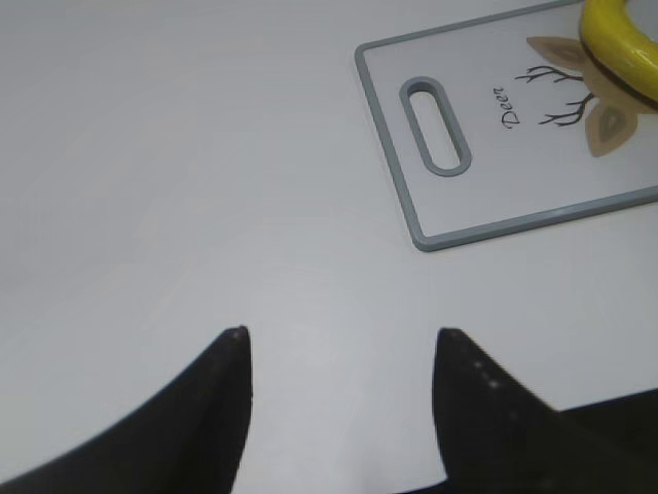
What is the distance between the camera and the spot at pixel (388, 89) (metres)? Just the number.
0.461
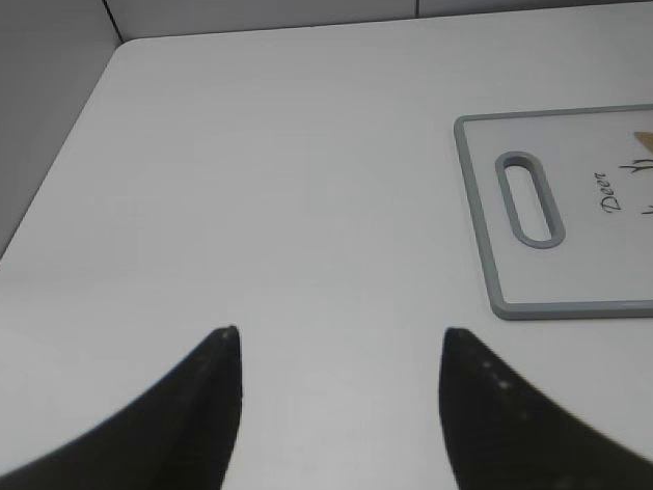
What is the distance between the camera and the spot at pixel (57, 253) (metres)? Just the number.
0.461
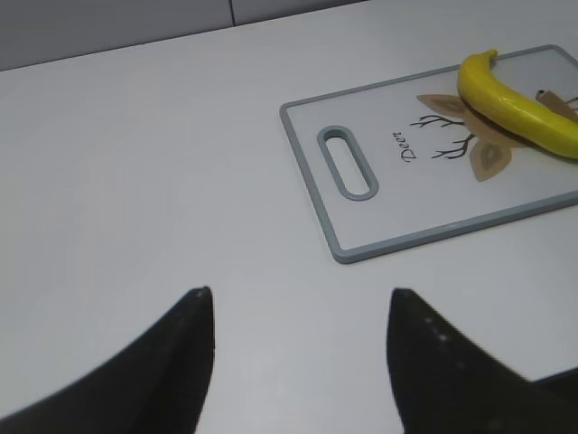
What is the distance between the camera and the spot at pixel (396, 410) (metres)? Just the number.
0.315
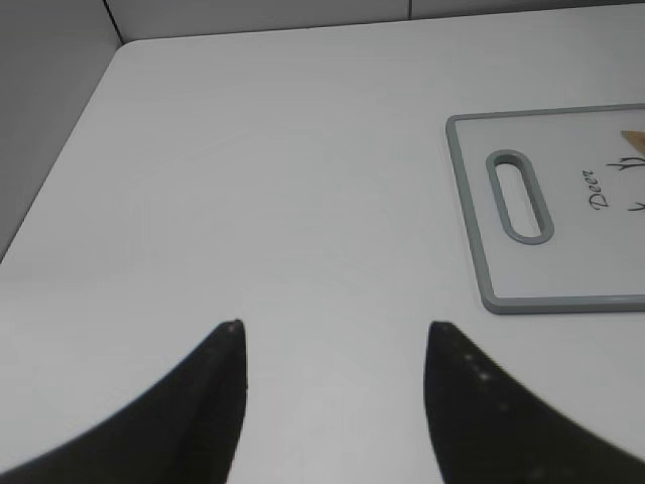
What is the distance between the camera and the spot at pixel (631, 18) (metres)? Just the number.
0.607
